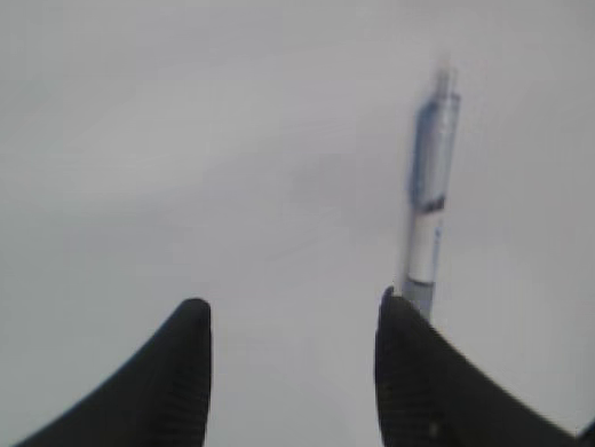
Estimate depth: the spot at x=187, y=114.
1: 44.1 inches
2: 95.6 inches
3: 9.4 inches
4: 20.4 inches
3

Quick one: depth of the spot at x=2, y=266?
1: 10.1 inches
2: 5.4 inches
1

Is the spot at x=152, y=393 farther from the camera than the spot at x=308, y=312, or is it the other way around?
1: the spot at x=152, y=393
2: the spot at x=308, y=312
2

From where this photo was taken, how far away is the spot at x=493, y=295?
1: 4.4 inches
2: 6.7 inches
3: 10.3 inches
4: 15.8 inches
3

